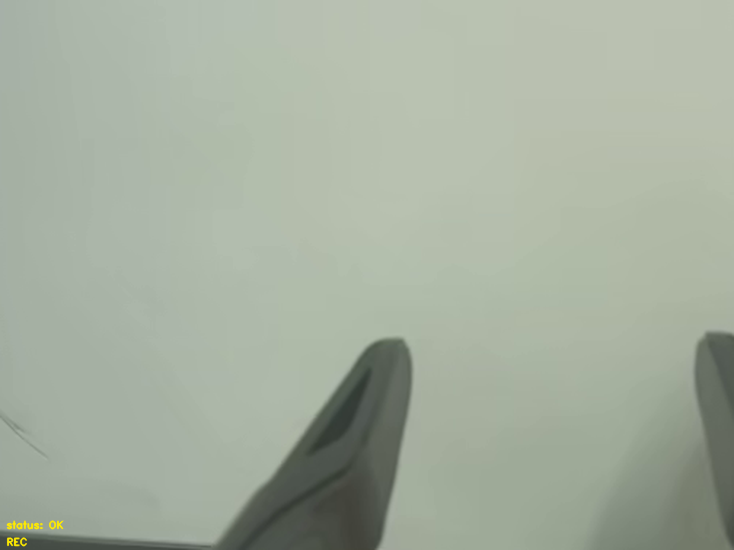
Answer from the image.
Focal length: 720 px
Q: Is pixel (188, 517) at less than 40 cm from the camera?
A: nope
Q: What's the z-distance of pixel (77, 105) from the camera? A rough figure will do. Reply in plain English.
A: The distance between the lens and pixel (77, 105) is 52 cm.
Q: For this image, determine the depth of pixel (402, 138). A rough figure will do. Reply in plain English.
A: Measured from the camera, pixel (402, 138) is 47 cm away.
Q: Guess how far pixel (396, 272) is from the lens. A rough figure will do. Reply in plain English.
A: In camera coordinates, pixel (396, 272) has a depth of 52 cm.
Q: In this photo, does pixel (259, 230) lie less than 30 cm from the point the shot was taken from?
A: nope
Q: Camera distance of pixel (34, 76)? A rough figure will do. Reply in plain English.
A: Pixel (34, 76) appears at a camera distance of 52 cm.
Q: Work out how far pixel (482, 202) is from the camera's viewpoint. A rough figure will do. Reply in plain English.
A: The z-distance from the camera to pixel (482, 202) is 48 cm.
